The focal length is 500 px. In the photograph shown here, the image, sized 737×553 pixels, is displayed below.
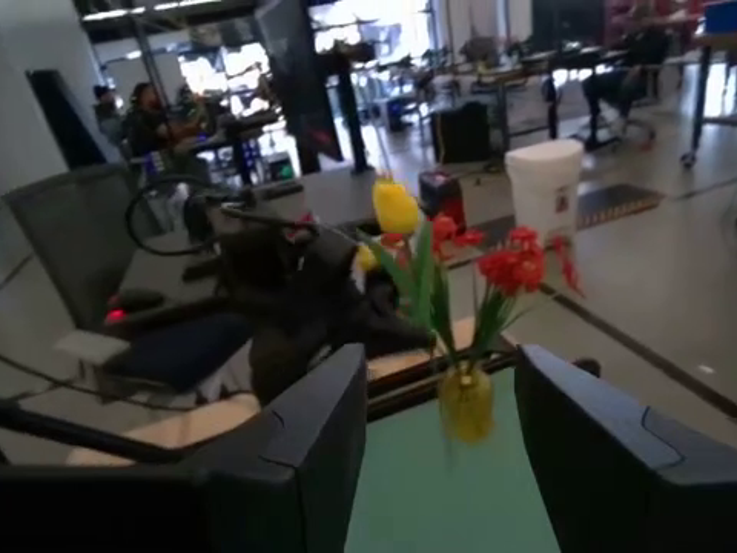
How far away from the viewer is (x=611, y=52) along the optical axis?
4.455 meters

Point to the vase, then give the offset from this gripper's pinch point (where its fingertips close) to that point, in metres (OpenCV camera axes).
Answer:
(467, 403), offset (0.119, 0.154, 0.566)

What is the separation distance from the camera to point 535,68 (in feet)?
14.962

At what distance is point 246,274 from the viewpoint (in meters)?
0.468

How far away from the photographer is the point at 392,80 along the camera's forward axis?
5.221m

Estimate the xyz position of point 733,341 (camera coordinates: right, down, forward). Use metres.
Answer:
(1.571, 0.281, 2.043)

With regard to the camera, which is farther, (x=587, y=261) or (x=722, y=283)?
(x=587, y=261)

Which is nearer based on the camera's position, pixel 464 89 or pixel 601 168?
pixel 601 168

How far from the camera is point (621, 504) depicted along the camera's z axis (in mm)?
66

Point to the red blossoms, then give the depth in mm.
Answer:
(516, 261), 595 mm

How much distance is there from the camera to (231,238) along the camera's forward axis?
0.445 m

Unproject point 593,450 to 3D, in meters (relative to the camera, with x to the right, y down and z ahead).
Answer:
(0.034, 0.026, 0.073)

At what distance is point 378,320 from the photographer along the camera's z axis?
450mm

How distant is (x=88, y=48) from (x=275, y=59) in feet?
14.960

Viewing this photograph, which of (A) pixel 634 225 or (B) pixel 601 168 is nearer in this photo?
(A) pixel 634 225

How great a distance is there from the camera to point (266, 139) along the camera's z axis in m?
3.705

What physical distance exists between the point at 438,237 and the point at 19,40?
5728 mm

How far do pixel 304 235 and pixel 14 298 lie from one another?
14.351 ft

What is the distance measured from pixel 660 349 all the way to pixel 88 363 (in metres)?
2.178
